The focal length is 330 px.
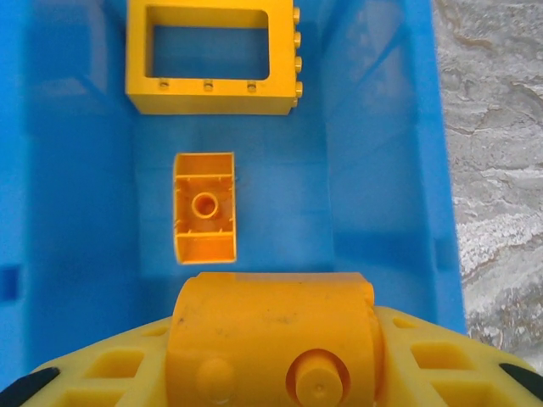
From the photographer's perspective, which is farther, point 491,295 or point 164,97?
point 491,295

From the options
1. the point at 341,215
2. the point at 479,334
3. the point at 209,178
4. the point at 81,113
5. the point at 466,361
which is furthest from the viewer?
the point at 479,334

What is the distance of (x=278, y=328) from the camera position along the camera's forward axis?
0.219ft

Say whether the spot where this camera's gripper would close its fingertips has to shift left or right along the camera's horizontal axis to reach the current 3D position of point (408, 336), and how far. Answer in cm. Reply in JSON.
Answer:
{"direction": "right", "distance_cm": 2.9}

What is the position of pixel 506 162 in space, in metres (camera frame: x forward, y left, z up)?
(0.242, -0.173, 0.031)

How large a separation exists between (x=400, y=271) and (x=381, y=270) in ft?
0.058

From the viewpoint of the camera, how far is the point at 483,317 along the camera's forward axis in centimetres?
23.0

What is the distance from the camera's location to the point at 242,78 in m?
0.221

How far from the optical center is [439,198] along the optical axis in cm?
11.4

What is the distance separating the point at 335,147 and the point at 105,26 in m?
0.144

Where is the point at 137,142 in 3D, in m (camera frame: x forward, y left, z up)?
(0.211, 0.086, 0.039)

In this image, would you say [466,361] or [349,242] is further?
[349,242]

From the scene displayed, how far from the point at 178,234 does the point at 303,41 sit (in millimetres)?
158

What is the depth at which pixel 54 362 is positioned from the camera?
0.218ft

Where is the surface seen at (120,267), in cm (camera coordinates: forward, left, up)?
(17.2, 8.0, -3.3)

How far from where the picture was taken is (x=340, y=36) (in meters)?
0.187

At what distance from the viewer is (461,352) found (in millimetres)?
66

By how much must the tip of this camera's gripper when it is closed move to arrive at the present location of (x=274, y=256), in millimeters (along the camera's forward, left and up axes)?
(123, 0, 1)

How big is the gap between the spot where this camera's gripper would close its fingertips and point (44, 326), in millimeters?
77

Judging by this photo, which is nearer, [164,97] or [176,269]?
[164,97]

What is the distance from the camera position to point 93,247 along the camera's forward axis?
0.145 m

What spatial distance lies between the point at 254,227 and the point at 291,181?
0.039 metres

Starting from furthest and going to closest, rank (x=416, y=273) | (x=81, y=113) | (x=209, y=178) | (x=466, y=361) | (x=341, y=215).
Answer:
(x=341, y=215) > (x=209, y=178) > (x=81, y=113) > (x=416, y=273) > (x=466, y=361)

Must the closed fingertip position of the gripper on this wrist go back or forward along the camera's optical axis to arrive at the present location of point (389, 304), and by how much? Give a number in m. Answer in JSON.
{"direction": "forward", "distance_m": 0.051}

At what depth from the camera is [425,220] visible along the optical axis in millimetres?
114

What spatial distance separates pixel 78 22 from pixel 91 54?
1.4cm
